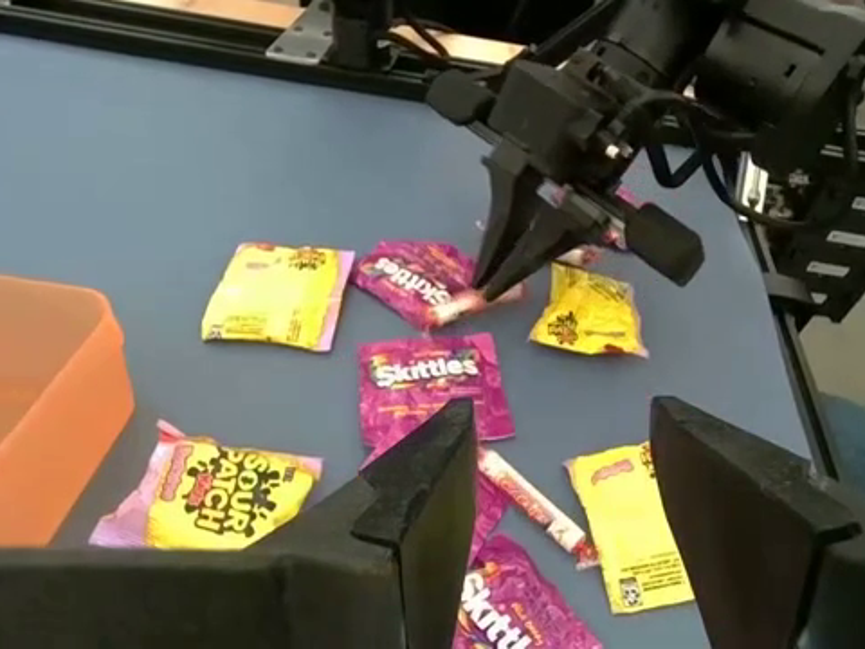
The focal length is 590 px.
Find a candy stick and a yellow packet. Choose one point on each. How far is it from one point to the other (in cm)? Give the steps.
Candy stick: pixel (566, 532), depth ≈ 28.1 cm
Yellow packet: pixel (611, 475), depth ≈ 30.4 cm
Offset in the image plane ≈ 3.4 cm
Depth offset = 30.4 - 28.1 = 2.3 cm
Total distance = √(offset in the image plane² + depth offset²) = √(3.4² + 2.3²) = 4.1 cm
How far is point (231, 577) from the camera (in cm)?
3.4
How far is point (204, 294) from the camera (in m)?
0.361
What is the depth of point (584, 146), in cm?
28.1
